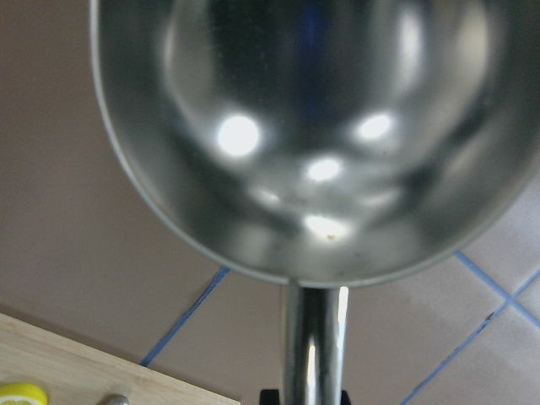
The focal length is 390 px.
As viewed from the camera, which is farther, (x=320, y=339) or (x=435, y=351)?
(x=435, y=351)

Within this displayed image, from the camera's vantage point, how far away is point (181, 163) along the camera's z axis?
0.149 meters

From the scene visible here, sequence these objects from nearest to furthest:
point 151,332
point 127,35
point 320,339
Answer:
1. point 320,339
2. point 127,35
3. point 151,332

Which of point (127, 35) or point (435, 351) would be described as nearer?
point (127, 35)

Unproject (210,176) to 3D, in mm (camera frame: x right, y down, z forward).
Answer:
(-24, -10, 153)

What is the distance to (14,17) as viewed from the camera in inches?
11.46

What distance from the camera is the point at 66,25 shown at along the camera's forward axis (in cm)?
30.2

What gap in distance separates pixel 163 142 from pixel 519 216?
523 millimetres

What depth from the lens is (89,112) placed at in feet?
1.091

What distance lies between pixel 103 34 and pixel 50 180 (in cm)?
26.6

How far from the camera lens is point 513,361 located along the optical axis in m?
0.660

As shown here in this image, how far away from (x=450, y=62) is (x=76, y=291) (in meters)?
0.394

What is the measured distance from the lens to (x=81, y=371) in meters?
0.422

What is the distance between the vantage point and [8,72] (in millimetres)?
305

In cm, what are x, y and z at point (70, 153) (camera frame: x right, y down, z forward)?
(-17.6, -4.2, 34.2)

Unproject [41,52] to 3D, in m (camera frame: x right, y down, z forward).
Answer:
(-0.180, -0.117, 0.305)

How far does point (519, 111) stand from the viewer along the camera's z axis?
0.139 m

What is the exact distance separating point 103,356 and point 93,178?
20.8 centimetres

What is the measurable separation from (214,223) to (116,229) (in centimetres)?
27.7

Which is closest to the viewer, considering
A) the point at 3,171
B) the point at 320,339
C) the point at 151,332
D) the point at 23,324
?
the point at 320,339

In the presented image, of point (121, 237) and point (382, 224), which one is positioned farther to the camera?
point (121, 237)

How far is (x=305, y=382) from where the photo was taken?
0.107 metres

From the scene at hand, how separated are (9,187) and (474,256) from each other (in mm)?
543
